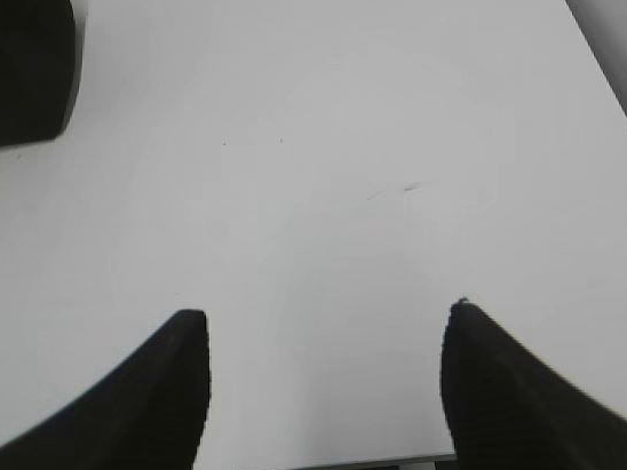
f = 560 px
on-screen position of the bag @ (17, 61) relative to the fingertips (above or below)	above
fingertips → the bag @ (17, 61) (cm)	30
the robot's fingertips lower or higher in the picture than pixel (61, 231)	lower
